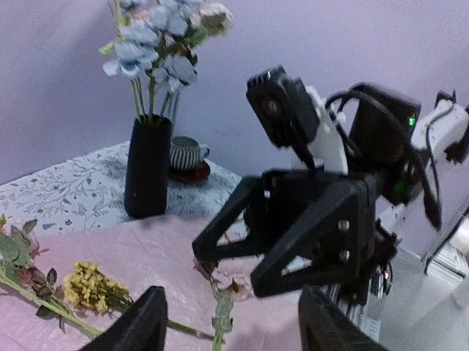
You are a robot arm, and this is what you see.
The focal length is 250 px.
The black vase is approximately 84 mm in width.
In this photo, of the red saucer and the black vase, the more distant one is the red saucer.
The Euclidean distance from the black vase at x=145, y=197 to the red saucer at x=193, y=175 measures 219 mm.
